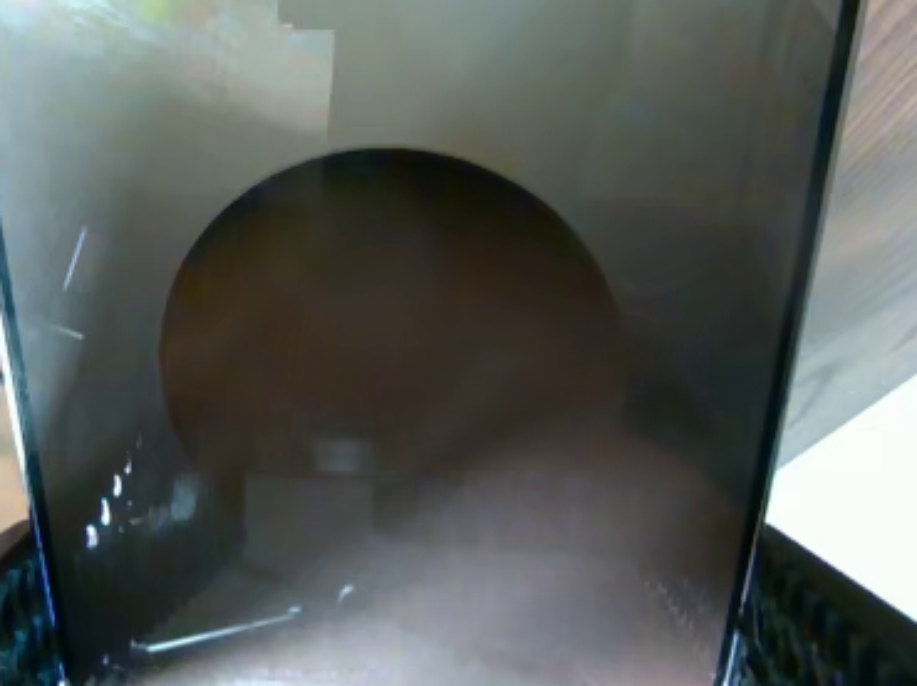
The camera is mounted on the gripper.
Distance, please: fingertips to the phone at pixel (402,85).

5.7 cm

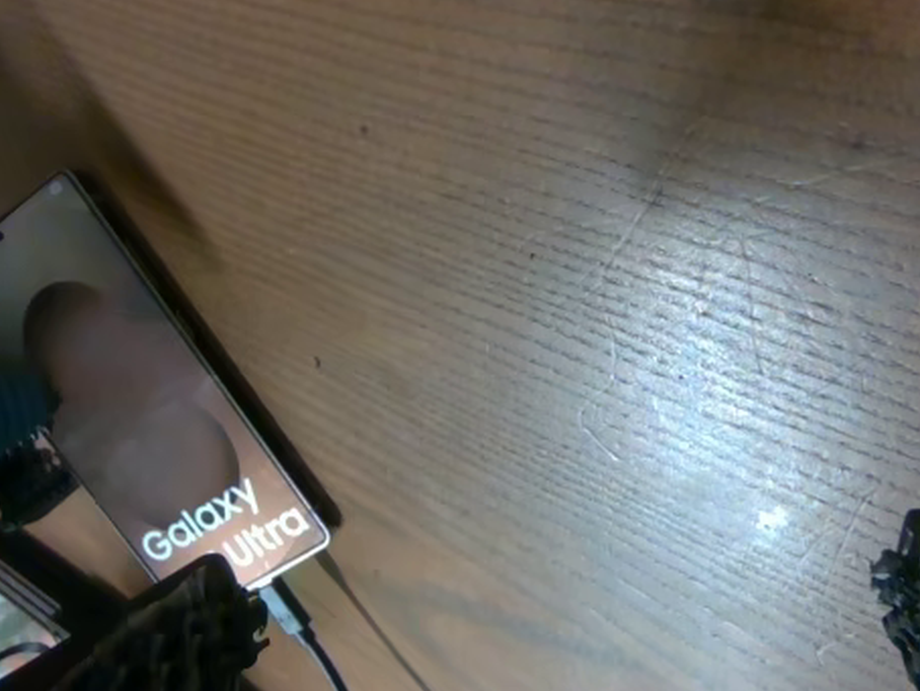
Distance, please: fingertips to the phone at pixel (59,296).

23.2 cm

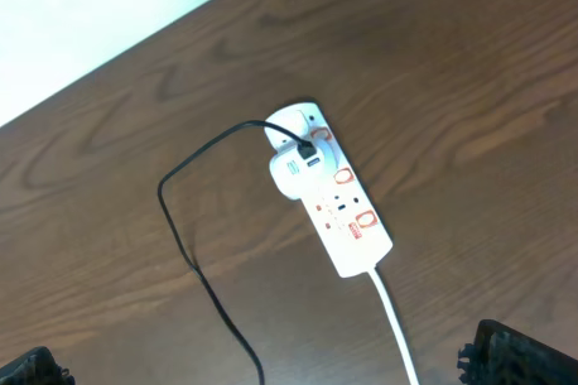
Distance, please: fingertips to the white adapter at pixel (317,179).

35.2 cm

